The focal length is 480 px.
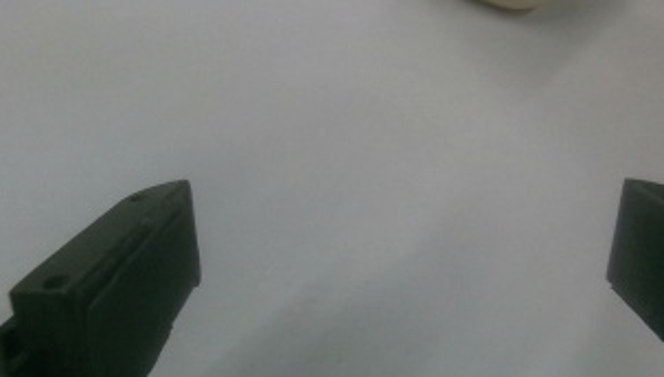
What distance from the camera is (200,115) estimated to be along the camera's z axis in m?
0.181

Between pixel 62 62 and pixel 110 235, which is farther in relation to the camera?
pixel 62 62

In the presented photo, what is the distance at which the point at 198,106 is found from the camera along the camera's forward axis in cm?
18.4

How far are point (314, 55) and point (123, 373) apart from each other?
6.21 inches

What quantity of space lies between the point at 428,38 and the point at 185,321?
15.4cm

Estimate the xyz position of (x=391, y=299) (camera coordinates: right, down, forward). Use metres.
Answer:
(0.018, 0.033, 0.142)

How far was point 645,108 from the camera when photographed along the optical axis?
0.189m

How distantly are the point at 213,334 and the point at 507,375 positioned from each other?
0.082 m

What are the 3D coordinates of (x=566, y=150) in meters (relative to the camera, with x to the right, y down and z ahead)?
(0.089, -0.015, 0.175)

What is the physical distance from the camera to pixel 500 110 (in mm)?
186

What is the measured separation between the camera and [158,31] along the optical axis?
0.209 metres

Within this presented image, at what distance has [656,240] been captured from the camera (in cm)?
7.9

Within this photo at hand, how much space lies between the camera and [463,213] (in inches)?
6.25

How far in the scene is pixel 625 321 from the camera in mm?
138

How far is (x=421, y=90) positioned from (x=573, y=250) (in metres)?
0.084

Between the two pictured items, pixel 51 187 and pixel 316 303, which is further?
pixel 51 187

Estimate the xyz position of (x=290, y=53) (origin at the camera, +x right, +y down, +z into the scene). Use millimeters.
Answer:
(-17, -58, 202)

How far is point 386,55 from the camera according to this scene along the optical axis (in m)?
0.203

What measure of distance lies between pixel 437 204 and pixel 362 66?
7.2 centimetres

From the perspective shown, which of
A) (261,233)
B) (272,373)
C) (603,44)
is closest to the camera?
(272,373)

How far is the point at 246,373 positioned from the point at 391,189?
7.4cm

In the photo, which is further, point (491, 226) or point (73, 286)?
point (491, 226)

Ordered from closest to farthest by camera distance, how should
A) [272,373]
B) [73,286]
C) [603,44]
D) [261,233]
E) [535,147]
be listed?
[73,286] → [272,373] → [261,233] → [535,147] → [603,44]
